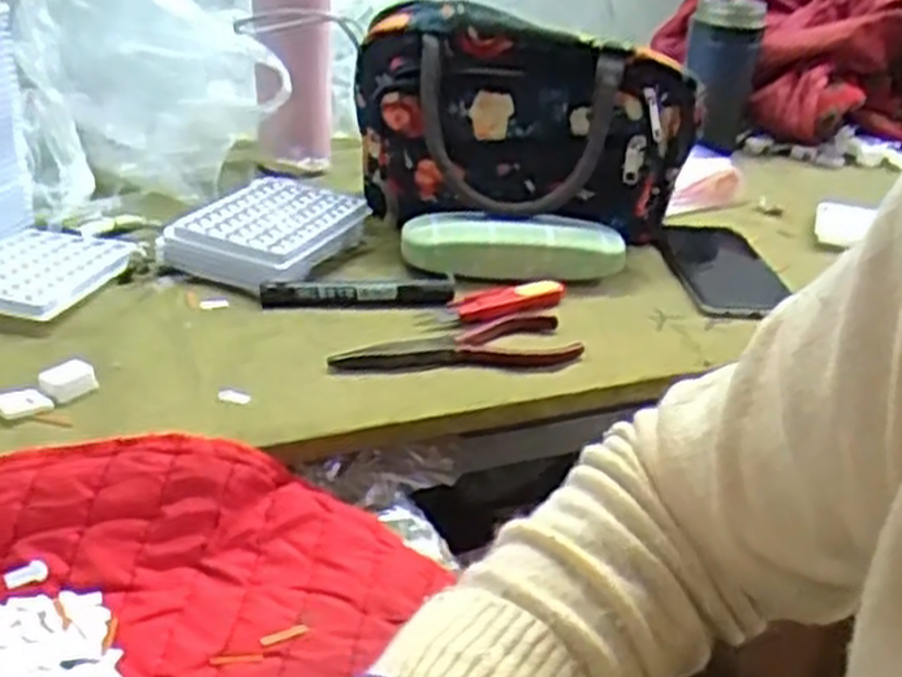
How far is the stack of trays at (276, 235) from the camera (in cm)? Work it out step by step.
Edges: (158, 261), (368, 210)
True span ≈ 15.4 cm
Apparent span = √((368 - 158)² + (261 - 210)²) = 216 px
Focal length ≈ 980 px
Distance = focal length · true span / apparent span = 980 · 15.4 / 216 = 69.9 cm
